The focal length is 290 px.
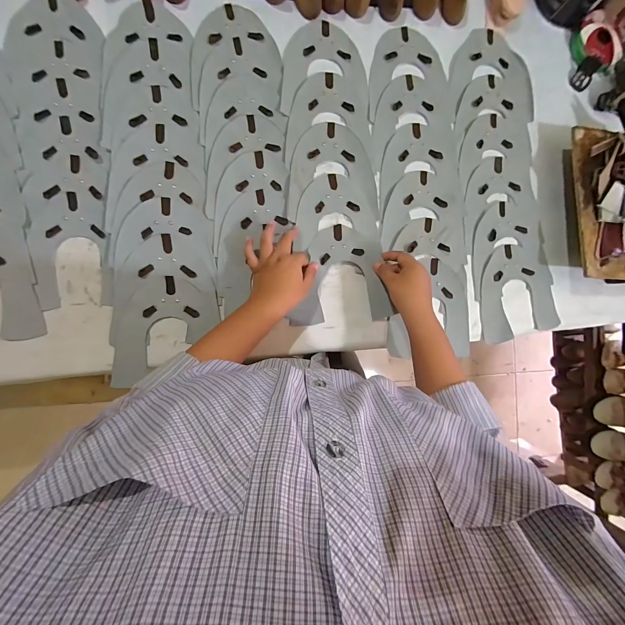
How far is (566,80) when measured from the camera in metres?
0.55

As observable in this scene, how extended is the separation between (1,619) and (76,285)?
413 mm

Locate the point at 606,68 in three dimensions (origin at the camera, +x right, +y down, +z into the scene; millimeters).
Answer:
(561, -466, 561)

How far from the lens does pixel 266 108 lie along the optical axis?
0.47 metres

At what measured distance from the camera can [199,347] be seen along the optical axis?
1.152ft

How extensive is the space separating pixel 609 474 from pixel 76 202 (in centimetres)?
154.8

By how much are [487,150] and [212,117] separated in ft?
1.54

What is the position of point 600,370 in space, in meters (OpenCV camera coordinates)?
(0.943, 0.189, 0.960)

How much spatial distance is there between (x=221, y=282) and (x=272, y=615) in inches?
15.47

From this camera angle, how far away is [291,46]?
474 millimetres

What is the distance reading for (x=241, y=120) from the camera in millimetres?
461

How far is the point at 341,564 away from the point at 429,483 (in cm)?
7.7

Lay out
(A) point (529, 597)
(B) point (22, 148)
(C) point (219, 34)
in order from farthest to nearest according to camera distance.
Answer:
(C) point (219, 34), (B) point (22, 148), (A) point (529, 597)

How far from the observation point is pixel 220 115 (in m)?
0.46

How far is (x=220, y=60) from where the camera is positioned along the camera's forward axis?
454mm

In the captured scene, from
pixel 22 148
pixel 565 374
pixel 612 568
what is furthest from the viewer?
pixel 565 374

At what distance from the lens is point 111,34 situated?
1.420 feet

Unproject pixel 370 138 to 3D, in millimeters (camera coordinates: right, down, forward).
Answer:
(98, -292, 492)

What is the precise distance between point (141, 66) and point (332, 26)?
1.013 ft

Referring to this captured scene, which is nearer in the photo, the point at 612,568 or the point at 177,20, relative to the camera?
the point at 612,568

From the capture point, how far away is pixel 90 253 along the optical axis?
1.398ft

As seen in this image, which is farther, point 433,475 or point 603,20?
point 603,20

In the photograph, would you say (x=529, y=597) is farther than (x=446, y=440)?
No
